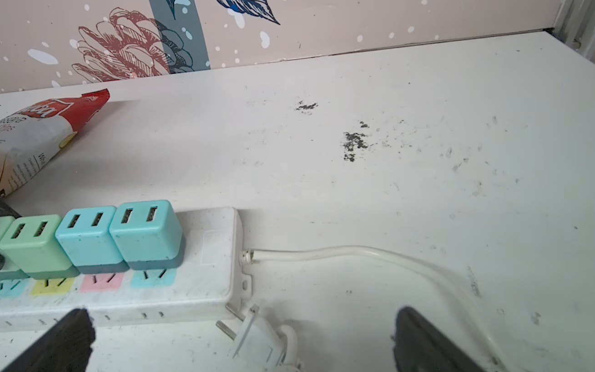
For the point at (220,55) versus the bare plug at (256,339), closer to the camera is the bare plug at (256,339).
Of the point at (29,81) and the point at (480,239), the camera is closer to the point at (480,239).
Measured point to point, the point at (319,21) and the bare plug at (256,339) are 47.5 centimetres apart.
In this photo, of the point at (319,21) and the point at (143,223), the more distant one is the point at (319,21).
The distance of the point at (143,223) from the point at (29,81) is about 67.2 centimetres.
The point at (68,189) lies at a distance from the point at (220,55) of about 34.6 centimetres.
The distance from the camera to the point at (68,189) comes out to 33.4 centimetres.
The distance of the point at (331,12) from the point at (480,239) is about 39.5 centimetres.
